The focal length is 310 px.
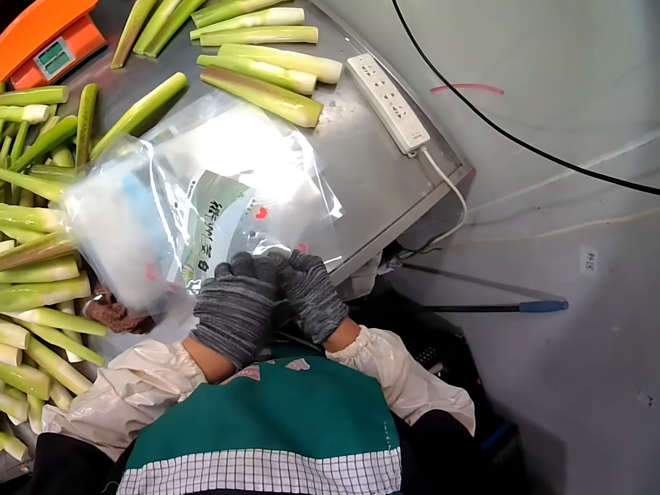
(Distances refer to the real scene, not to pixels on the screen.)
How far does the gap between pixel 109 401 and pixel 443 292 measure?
953 mm

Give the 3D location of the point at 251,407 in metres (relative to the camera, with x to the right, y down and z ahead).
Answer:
(-0.055, 0.124, 0.210)

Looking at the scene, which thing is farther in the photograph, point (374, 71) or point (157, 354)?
point (374, 71)

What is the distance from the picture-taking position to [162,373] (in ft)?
0.781

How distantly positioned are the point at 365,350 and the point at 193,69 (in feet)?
1.827

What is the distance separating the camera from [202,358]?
261 millimetres

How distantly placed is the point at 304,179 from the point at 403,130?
0.203 meters

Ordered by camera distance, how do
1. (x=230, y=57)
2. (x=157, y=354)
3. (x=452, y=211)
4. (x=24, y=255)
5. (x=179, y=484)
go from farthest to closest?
1. (x=452, y=211)
2. (x=230, y=57)
3. (x=24, y=255)
4. (x=157, y=354)
5. (x=179, y=484)

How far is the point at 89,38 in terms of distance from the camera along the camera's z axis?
0.389m

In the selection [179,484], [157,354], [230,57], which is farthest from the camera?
[230,57]

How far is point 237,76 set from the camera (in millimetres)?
467

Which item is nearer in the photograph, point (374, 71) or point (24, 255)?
point (24, 255)

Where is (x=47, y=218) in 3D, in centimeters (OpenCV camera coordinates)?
(-40.9, -4.2, 31.0)

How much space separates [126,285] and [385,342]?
14.19 inches

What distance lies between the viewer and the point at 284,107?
47.0cm

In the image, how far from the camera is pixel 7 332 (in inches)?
11.07

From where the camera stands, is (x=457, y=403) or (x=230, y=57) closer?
(x=457, y=403)

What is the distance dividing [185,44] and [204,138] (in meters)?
0.253

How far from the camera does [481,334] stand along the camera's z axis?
849mm

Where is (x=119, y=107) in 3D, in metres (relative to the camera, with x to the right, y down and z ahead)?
(-0.391, -0.272, 0.444)

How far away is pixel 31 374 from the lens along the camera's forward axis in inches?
11.87

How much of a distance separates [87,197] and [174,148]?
16.1 centimetres

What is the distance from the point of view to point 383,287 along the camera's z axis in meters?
1.383
